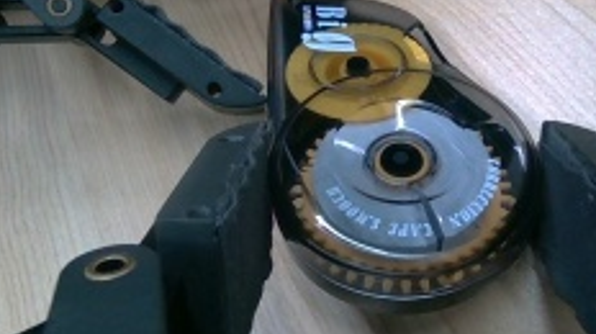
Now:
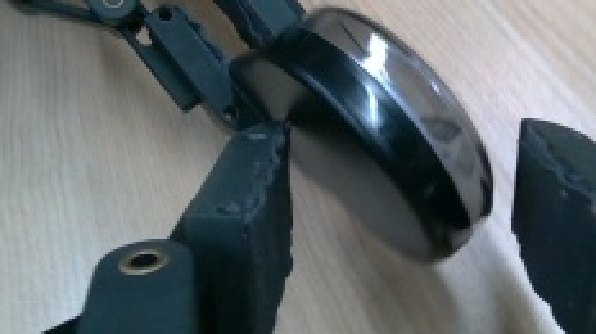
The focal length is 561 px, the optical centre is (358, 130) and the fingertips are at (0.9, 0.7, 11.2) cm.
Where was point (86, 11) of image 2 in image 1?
[40, 27]
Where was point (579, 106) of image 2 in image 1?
[581, 20]
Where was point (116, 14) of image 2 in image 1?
[67, 21]
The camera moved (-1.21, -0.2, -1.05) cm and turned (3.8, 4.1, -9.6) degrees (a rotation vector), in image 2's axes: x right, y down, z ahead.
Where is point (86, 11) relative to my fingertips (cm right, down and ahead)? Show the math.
In image 1: (40, 27)
Lens distortion: small
Corrected for the turn = (40, 27) rotated by (-3.8, -4.1, 9.6) degrees = (9, 5)
Parallax in x = 9 - 86 = -77 px
Pixels from centre = 9 - 358 = -349 px
Depth = (focal length * move right - pixels from centre * move ahead) / parallax = (561 * (-1.21) - (-349) * (-1.05)) / (-77) = (-678.81 - 366.45) / (-77) = -1045.26 / (-77) = 13.6 cm
Right of the camera = (x - centre x) * depth / focal length = (86 - 358) * 13.6 / 561 = -6.6 cm
Down from the camera = (y - centre y) * depth / focal length = (11 - 130) * 13.6 / 561 = -2.9 cm
Offset = (right, down, depth) - fingertips = (-6.6, -2.9, 13.6) - (0.9, 0.7, 11.2) = (-7.5, -3.6, 2.4) cm
Would the fingertips close on that exact spot? no
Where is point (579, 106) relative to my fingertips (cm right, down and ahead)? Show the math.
In image 1: (581, 20)
Lens distortion: small
Corrected for the turn = (581, 20) rotated by (-3.8, -4.1, 9.6) degrees = (546, 94)
Parallax in x = 546 - 579 = -33 px
Pixels from centre = 546 - 358 = 188 px
Depth = (focal length * move right - pixels from centre * move ahead) / parallax = (561 * (-1.21) - 188 * (-1.05)) / (-33) = (-678.81 - (-197.4)) / (-33) = -481.41 / (-33) = 14.6 cm
Right of the camera = (x - centre x) * depth / focal length = (579 - 358) * 14.6 / 561 = 5.8 cm
Down from the camera = (y - centre y) * depth / focal length = (106 - 130) * 14.6 / 561 = -0.6 cm
Offset = (right, down, depth) - fingertips = (5.8, -0.6, 14.6) - (0.9, 0.7, 11.2) = (4.9, -1.3, 3.4) cm
Would the fingertips close on that exact spot? no
